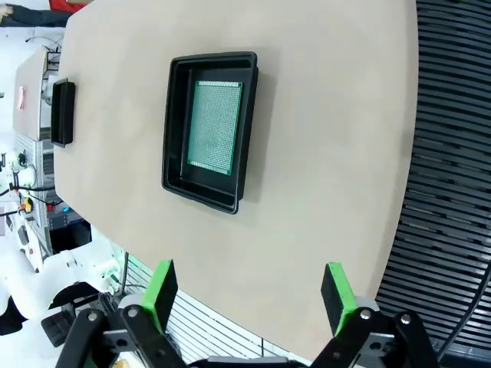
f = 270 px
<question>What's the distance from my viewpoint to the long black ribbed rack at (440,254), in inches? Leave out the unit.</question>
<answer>8.1</answer>
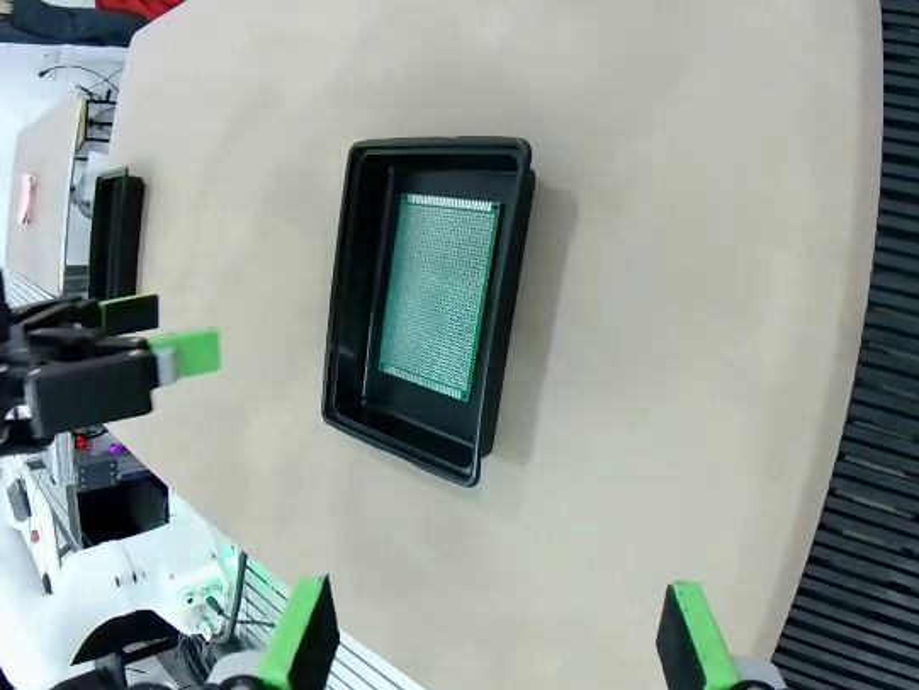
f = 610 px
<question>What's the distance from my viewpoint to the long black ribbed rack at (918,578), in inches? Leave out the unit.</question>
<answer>8.2</answer>
